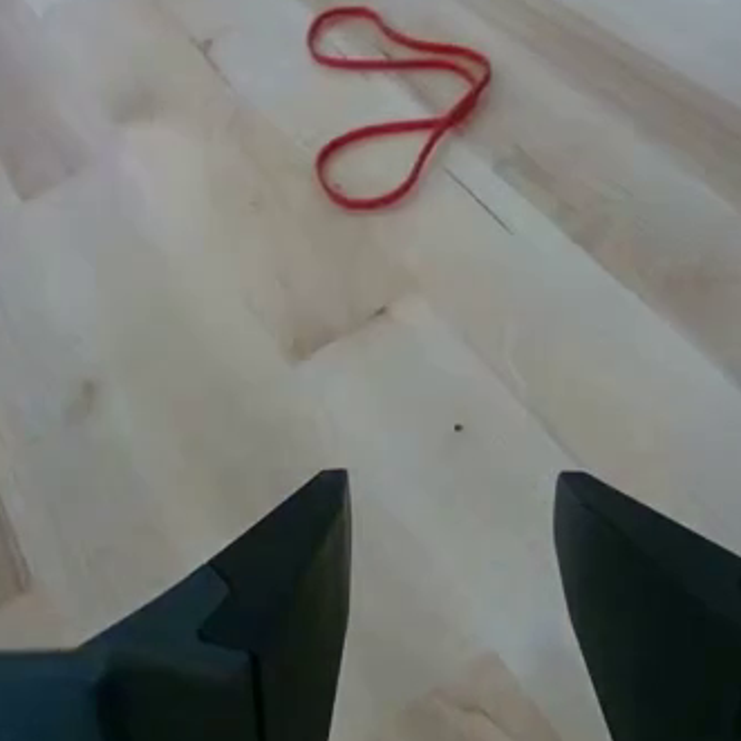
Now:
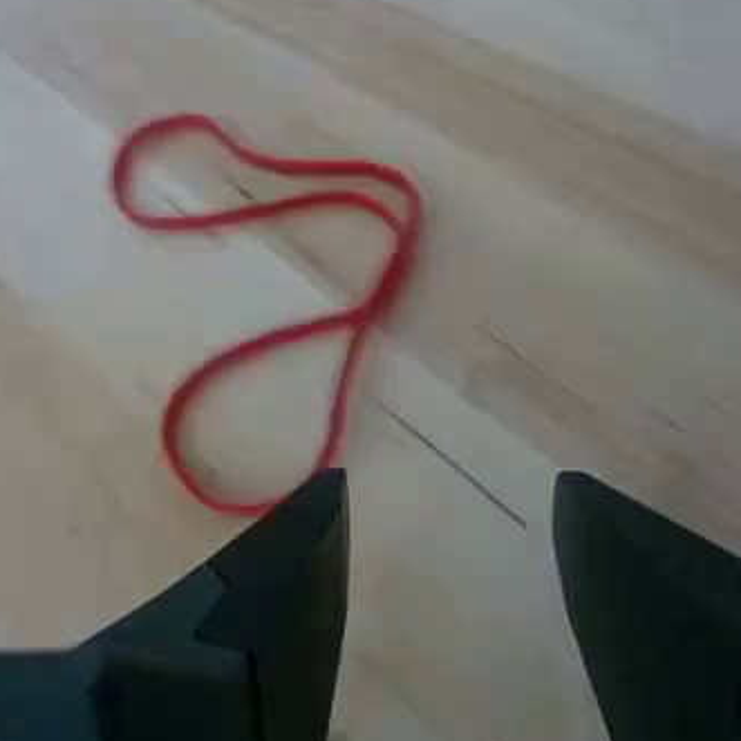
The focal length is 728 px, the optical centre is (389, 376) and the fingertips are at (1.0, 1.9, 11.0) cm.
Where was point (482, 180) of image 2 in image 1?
[530, 67]
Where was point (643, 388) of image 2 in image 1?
[593, 179]
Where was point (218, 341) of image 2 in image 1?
[355, 124]
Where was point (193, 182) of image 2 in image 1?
[356, 44]
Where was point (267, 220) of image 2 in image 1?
[397, 70]
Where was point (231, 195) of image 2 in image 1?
[376, 53]
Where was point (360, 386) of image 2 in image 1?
[434, 158]
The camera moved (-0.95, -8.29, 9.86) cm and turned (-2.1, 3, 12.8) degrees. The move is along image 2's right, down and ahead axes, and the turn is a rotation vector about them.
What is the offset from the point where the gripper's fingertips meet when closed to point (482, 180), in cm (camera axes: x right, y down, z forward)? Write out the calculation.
Same point in image 1: (530, 67)
Lens distortion: small
With the camera's turn undone = (530, 67) rotated by (2.1, -3, -12.8) degrees = (418, 18)
Shift in y = 18 - 180 = -162 px
Pixels from centre = 18 - 376 = -358 px
Depth = (focal length * move down - pixels from centre * move ahead) / shift = (728 * (-8.29) - (-358) * 9.86) / (-162) = (-6035.12 - (-3529.88)) / (-162) = -2505.24 / (-162) = 15.5 cm
Right of the camera = (x - centre x) * depth / focal length = (482 - 389) * 15.5 / 728 = 2.0 cm
Down from the camera = (y - centre y) * depth / focal length = (180 - 376) * 15.5 / 728 = -4.2 cm
From the fingertips = (right, down, depth) - fingertips = (2.0, -4.2, 15.5) - (1.0, 1.9, 11.0) = (1.0, -6.1, 4.5) cm
Between the fingers? no
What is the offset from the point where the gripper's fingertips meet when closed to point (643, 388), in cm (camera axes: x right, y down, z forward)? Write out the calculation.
Same point in image 1: (593, 179)
Lens distortion: small
With the camera's turn undone = (593, 179) rotated by (2.1, -3, -12.8) degrees = (503, 116)
Shift in y = 116 - 388 = -272 px
Pixels from centre = 116 - 376 = -260 px
Depth = (focal length * move down - pixels from centre * move ahead) / shift = (728 * (-8.29) - (-260) * 9.86) / (-272) = (-6035.12 - (-2563.6)) / (-272) = -3471.52 / (-272) = 12.8 cm
Right of the camera = (x - centre x) * depth / focal length = (643 - 389) * 12.8 / 728 = 4.5 cm
Down from the camera = (y - centre y) * depth / focal length = (388 - 376) * 12.8 / 728 = 0.2 cm
From the fingertips = (right, down, depth) - fingertips = (4.5, 0.2, 12.8) - (1.0, 1.9, 11.0) = (3.5, -1.7, 1.8) cm
Between the fingers? no
